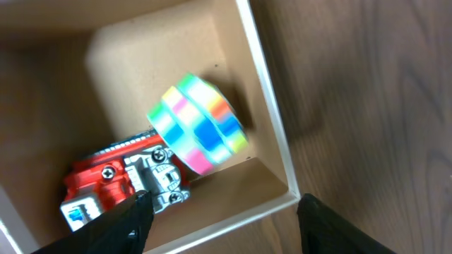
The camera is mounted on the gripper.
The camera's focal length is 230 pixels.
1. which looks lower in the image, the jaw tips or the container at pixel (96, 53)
The jaw tips.
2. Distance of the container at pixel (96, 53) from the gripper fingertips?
20.4 centimeters.
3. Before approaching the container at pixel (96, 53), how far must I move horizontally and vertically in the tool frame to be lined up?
12.4 centimeters to the left; 4.3 centimeters up.
